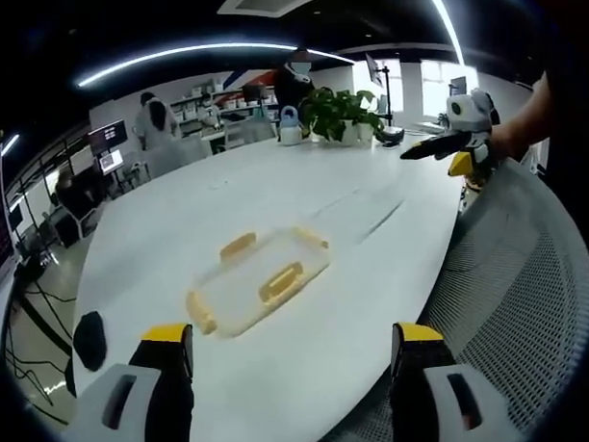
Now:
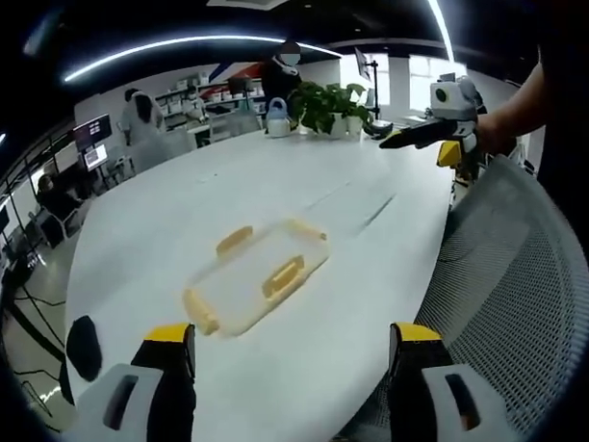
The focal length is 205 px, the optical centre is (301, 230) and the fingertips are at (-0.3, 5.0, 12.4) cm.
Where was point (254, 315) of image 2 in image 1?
[252, 317]
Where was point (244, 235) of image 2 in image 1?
[248, 241]
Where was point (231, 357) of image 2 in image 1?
[226, 357]
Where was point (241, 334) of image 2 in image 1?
[238, 335]
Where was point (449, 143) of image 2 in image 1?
[461, 154]
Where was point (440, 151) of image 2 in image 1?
[452, 161]
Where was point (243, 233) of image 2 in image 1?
[246, 239]
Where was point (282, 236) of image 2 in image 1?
[287, 243]
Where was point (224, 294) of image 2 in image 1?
[224, 296]
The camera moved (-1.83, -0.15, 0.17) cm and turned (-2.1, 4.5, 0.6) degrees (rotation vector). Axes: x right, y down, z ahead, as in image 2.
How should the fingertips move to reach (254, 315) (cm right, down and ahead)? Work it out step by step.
Match in image 1: (252, 317)
Lens distortion: small
Corrected for the turn = (252, 317) rotated by (2.1, -4.5, -0.6) degrees = (236, 311)
Shift in x = 236 - 254 = -18 px
Pixels from centre = 236 - 301 = -65 px
Depth = (focal length * move right - pixels from centre * move ahead) / shift = (205 * (-1.83) - (-65) * 0.17) / (-18) = (-375.15 - (-11.05)) / (-18) = -364.1 / (-18) = 20.2 cm
Right of the camera ~ -5.0 cm
Down from the camera ~ 9.0 cm
From the fingertips = (right, down, depth) - fingertips = (-5.0, 9.0, 20.2) - (-0.3, 5.0, 12.4) = (-4.7, 4.0, 7.8) cm
Would the fingertips close on that exact spot? no
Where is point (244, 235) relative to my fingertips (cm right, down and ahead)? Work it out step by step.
Match in image 1: (248, 241)
Lens distortion: small
Corrected for the turn = (248, 241) rotated by (2.1, -4.5, -0.6) degrees = (231, 234)
Shift in x = 231 - 244 = -13 px
Pixels from centre = 231 - 301 = -70 px
Depth = (focal length * move right - pixels from centre * move ahead) / shift = (205 * (-1.83) - (-70) * 0.17) / (-13) = (-375.15 - (-11.9)) / (-13) = -363.25 / (-13) = 27.9 cm
Right of the camera ~ -7.9 cm
Down from the camera ~ 0.6 cm
From the fingertips = (right, down, depth) - fingertips = (-7.9, 0.6, 27.9) - (-0.3, 5.0, 12.4) = (-7.6, -4.4, 15.5) cm
Would the fingertips close on that exact spot? no
